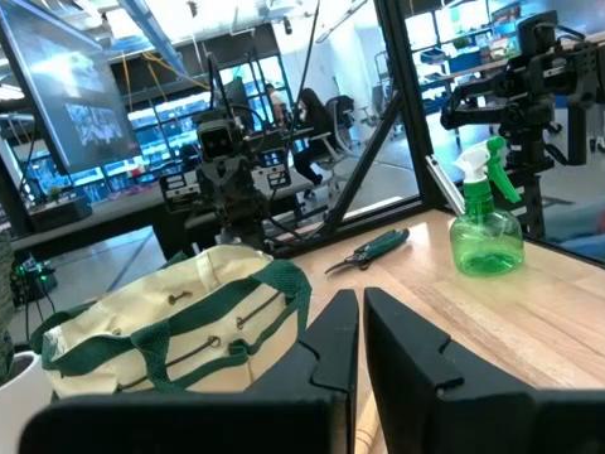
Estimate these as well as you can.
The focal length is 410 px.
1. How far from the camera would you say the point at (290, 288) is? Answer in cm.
approximately 32 centimetres
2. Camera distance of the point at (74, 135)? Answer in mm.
approximately 1031 millimetres
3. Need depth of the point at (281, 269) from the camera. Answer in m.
approximately 0.32 metres
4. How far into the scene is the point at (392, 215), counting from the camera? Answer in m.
approximately 0.79 metres
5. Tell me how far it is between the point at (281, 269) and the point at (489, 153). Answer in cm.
approximately 27 centimetres
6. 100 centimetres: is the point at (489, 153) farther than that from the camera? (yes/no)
no
